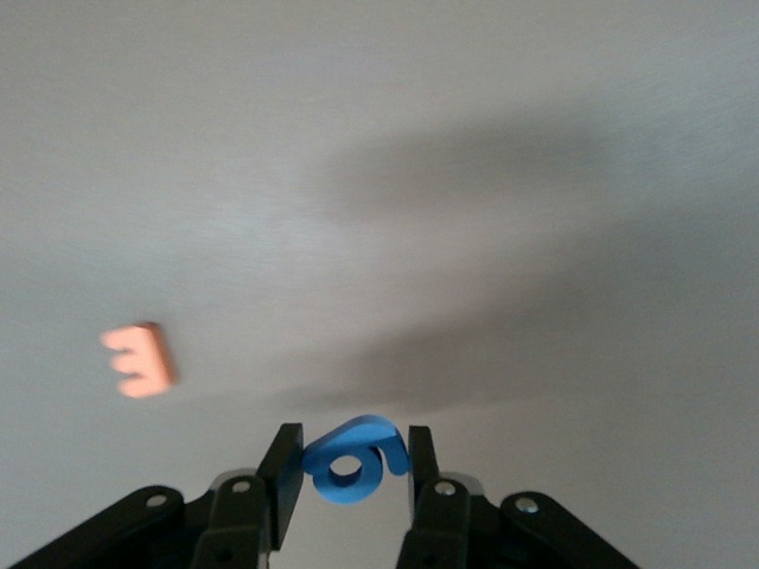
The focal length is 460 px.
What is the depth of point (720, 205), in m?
0.191
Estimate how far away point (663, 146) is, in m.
0.188
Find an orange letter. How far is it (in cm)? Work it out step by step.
Pixel: (144, 360)
Edges: (127, 326), (150, 395)
Apparent size = sqrt((150 - 127)**2 + (395 - 326)**2) = 73 px
True size ~ 3.4 cm
Depth = focal length * true size / apparent size = 460 * 3.4 / 73 = 21.4 cm
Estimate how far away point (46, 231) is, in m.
0.206
